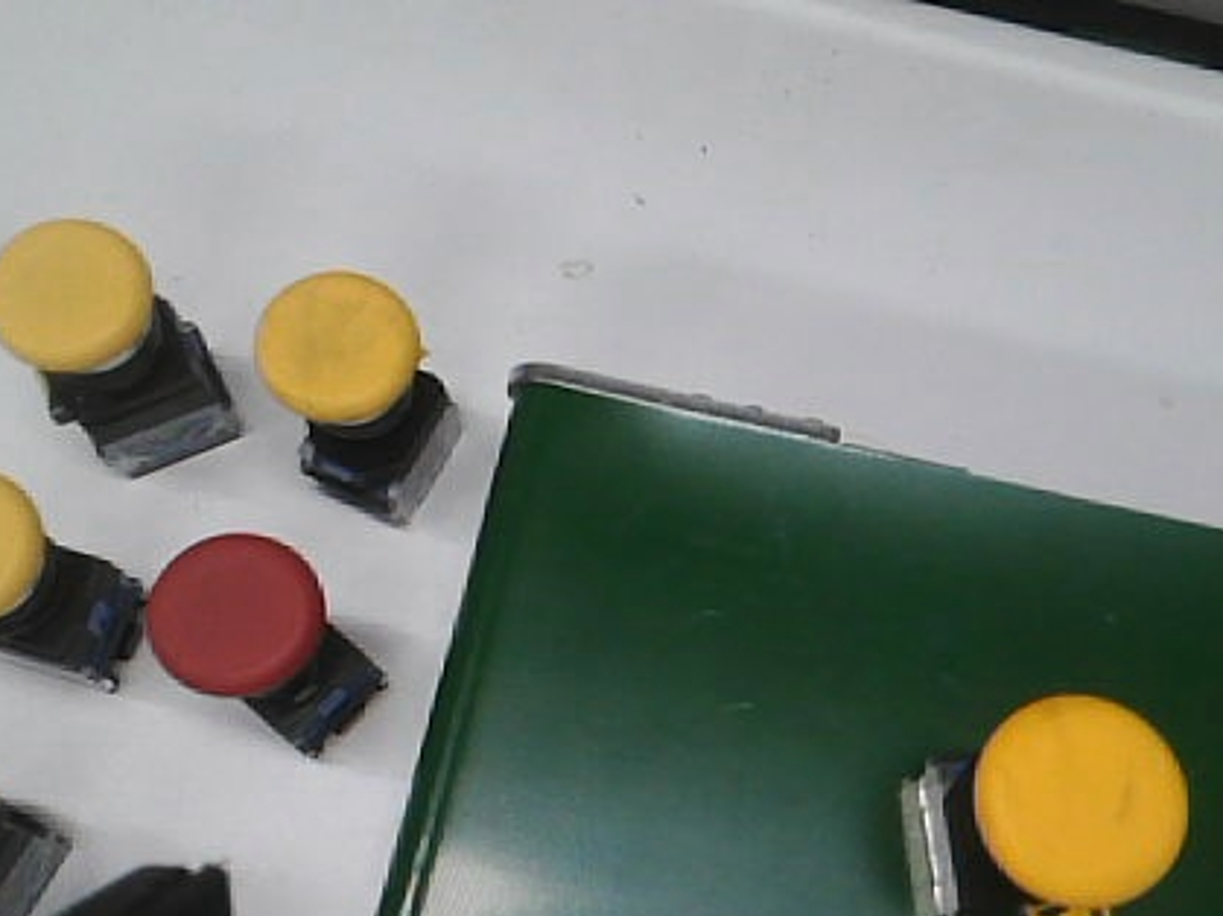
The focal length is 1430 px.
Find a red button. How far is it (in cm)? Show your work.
Position in the image: (232, 611)
Edges: (147, 615), (325, 615)
Apparent size = 325 - 147 = 178 px
True size ≈ 3.8 cm
Distance from the camera = focal length · true size / apparent size = 1430 · 3.8 / 178 = 30.5 cm
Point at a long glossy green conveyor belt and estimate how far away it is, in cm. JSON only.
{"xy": [725, 628], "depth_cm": 33.4}
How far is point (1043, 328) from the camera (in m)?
0.435
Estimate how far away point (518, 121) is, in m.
0.440
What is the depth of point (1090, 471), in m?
0.424
